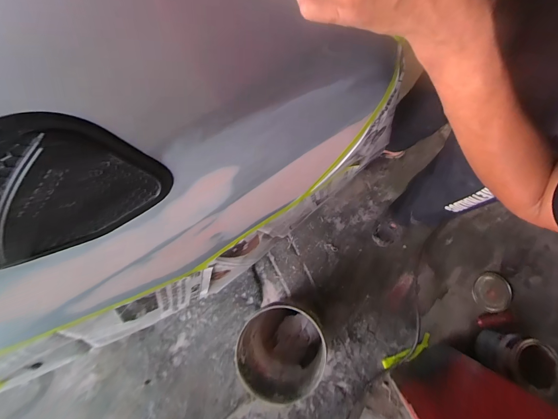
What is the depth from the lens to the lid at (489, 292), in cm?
114.2
